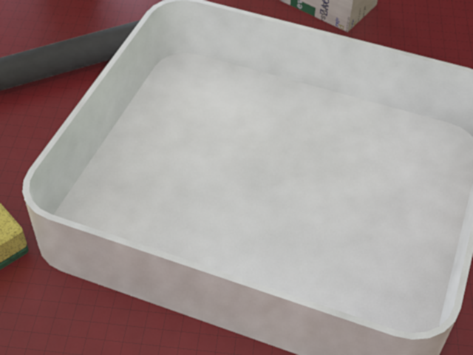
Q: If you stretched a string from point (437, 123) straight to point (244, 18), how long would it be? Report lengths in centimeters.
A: About 17.2 cm
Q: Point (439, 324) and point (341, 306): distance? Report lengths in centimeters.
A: About 6.2 cm
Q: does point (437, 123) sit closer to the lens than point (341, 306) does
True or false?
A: False
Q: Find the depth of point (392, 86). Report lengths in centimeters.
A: About 59.6 cm
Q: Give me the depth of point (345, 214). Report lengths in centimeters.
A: About 54.1 cm
